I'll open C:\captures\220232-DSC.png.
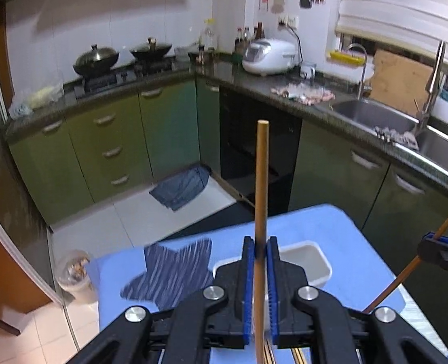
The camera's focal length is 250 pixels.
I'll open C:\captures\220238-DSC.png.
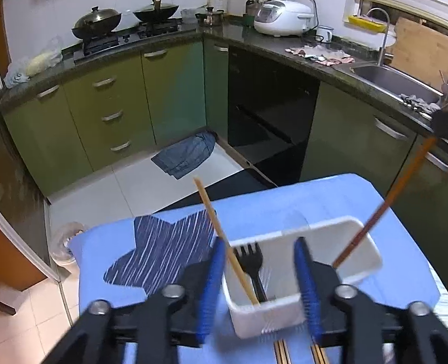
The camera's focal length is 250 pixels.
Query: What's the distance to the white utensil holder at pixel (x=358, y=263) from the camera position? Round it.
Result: As far as I can tell, the white utensil holder at pixel (x=358, y=263) is 0.2m from the camera.
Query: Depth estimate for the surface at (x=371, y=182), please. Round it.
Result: The surface at (x=371, y=182) appears at a camera distance of 0.8m.
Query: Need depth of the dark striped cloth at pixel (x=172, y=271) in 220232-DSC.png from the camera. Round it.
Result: From where the picture was taken, the dark striped cloth at pixel (x=172, y=271) in 220232-DSC.png is about 0.5m away.
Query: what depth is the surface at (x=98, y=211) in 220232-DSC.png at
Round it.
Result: The camera is separated from the surface at (x=98, y=211) in 220232-DSC.png by 1.6m.
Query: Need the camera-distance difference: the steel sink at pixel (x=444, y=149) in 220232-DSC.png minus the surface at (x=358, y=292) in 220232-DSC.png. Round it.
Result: The depth of the steel sink at pixel (x=444, y=149) in 220232-DSC.png exceeds that of the surface at (x=358, y=292) in 220232-DSC.png by 0.3m.
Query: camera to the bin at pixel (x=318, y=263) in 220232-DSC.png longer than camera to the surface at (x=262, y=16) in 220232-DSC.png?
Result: no
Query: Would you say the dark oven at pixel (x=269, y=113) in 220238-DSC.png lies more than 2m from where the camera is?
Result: no
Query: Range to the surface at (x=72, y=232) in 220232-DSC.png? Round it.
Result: The camera sees the surface at (x=72, y=232) in 220232-DSC.png at a depth of 1.5m.
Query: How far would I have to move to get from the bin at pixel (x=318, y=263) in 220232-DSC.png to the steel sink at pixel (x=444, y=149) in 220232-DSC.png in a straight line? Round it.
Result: The bin at pixel (x=318, y=263) in 220232-DSC.png and the steel sink at pixel (x=444, y=149) in 220232-DSC.png are 0.9m apart.
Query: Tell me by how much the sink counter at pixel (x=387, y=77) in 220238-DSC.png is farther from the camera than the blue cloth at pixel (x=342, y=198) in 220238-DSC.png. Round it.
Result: The sink counter at pixel (x=387, y=77) in 220238-DSC.png is farther from the camera than the blue cloth at pixel (x=342, y=198) in 220238-DSC.png by 0.3m.
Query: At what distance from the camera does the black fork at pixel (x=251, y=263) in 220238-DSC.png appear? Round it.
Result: The depth of the black fork at pixel (x=251, y=263) in 220238-DSC.png is 0.2m.
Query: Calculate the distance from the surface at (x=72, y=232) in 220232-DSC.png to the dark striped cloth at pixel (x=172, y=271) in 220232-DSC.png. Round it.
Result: The distance from the surface at (x=72, y=232) in 220232-DSC.png to the dark striped cloth at pixel (x=172, y=271) in 220232-DSC.png is 1.4m.
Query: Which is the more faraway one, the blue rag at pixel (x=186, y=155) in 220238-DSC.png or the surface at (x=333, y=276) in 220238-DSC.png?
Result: Between the blue rag at pixel (x=186, y=155) in 220238-DSC.png and the surface at (x=333, y=276) in 220238-DSC.png, the object deeper in the scene is the blue rag at pixel (x=186, y=155) in 220238-DSC.png.
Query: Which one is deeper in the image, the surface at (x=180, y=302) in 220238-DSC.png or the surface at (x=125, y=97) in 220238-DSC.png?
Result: Of the two, the surface at (x=125, y=97) in 220238-DSC.png and the surface at (x=180, y=302) in 220238-DSC.png, the farther is the surface at (x=125, y=97) in 220238-DSC.png.
